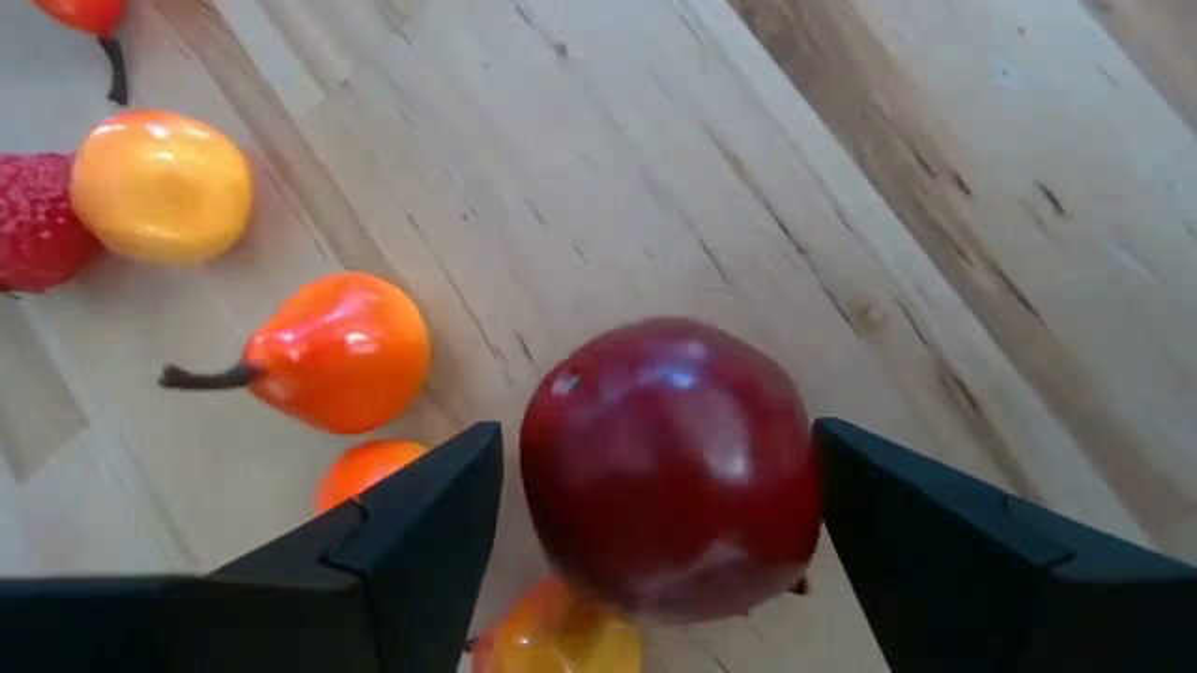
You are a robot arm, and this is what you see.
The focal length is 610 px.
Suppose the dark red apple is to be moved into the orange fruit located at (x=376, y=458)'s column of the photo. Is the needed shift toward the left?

yes

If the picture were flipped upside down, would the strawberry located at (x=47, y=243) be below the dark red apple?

yes

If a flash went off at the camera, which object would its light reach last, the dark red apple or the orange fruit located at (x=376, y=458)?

the orange fruit

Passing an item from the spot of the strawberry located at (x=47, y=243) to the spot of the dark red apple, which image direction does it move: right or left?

right

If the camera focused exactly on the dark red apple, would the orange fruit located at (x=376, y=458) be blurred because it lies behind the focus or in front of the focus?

behind the focus

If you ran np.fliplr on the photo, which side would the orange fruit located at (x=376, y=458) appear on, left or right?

right

